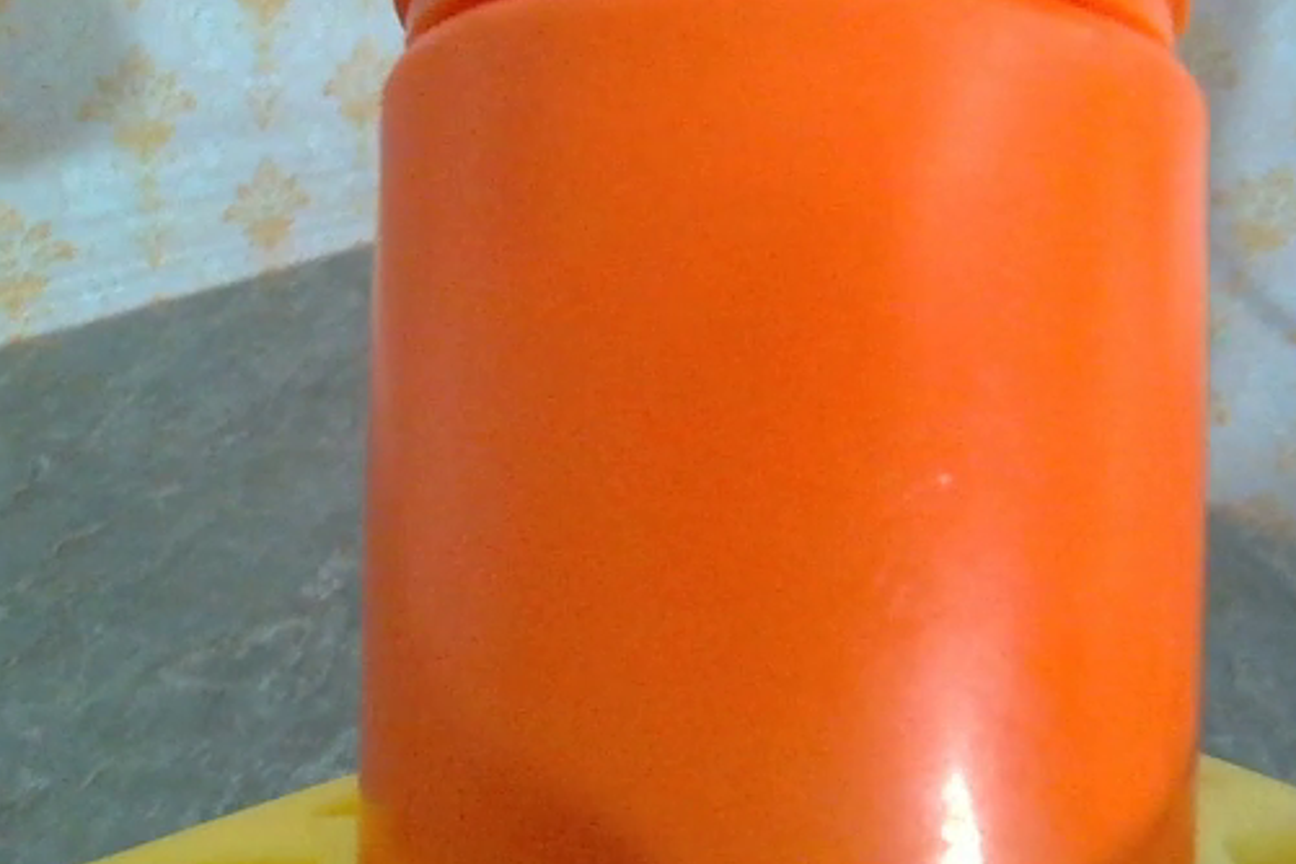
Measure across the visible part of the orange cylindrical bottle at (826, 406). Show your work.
Physical size ≈ 4.9 cm
Edge pixels: (376, 406), (1204, 406)
Size in the image = 1204 − 376 = 828 px
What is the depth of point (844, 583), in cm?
5.0
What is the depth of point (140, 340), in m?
0.481
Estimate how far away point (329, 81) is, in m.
0.574
